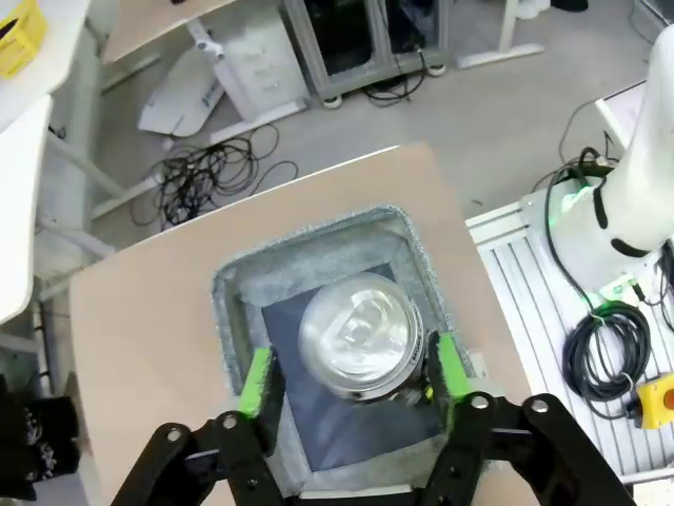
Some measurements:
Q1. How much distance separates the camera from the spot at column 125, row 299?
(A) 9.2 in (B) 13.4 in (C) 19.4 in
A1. C

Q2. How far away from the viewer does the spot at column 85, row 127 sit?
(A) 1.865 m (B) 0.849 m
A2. A

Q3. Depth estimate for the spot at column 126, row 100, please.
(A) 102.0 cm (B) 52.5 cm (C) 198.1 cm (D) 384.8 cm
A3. C

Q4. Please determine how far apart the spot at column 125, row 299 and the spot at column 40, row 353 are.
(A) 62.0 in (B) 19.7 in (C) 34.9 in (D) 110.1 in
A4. A

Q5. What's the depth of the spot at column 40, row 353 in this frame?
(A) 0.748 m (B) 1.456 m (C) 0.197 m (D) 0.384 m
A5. B

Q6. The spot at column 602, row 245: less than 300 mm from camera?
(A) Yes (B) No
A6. B

